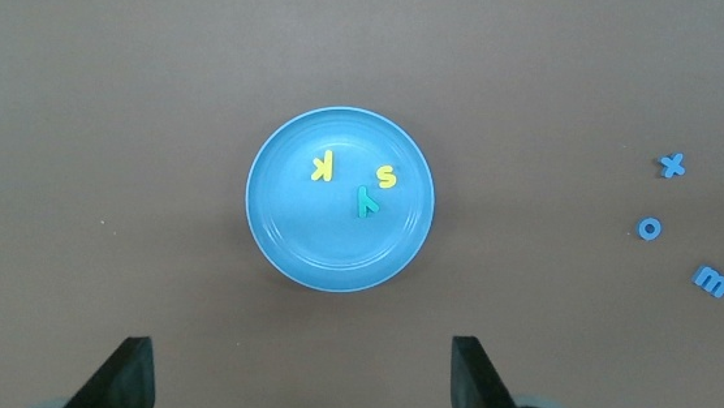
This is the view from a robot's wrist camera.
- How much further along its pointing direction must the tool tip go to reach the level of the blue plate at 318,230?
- 38.2 centimeters from the fingertips.
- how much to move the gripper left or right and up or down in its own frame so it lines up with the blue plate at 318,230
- It's 1.0 centimeters to the left and 5.1 centimeters down in the gripper's frame.
